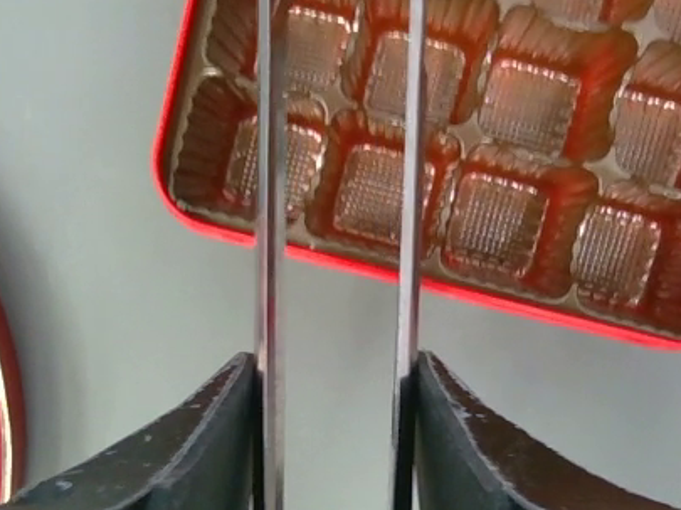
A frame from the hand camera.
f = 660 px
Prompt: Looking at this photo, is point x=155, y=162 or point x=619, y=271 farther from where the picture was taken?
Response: point x=619, y=271

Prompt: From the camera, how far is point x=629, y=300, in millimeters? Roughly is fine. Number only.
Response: 240

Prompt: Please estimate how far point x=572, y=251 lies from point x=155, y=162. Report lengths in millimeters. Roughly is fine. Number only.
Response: 149

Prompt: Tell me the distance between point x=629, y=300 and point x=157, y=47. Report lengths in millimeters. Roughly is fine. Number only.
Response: 202

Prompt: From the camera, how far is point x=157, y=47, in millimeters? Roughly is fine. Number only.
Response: 257

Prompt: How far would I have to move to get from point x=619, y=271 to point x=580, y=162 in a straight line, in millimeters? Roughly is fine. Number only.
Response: 43

